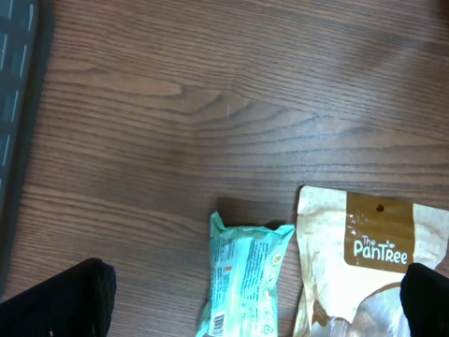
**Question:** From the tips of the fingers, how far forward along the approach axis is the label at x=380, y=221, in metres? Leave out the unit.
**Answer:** 0.160

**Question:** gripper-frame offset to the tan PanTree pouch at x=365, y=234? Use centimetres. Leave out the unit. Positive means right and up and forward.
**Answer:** [9.9, -10.1, 14.9]

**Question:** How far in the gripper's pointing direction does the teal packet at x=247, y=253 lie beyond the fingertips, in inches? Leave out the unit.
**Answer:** 5.4

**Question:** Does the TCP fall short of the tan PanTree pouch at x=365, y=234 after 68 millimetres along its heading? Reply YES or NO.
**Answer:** YES

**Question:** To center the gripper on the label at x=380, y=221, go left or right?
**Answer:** right

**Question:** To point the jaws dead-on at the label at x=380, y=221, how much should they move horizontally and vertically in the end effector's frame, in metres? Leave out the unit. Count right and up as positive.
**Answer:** [0.116, -0.094]

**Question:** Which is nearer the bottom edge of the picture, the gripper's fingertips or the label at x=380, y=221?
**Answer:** the gripper's fingertips

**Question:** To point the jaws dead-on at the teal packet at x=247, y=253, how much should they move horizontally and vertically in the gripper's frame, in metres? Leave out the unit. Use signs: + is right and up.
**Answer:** [-0.007, -0.112]

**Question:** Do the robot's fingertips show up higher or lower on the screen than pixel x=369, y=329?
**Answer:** higher

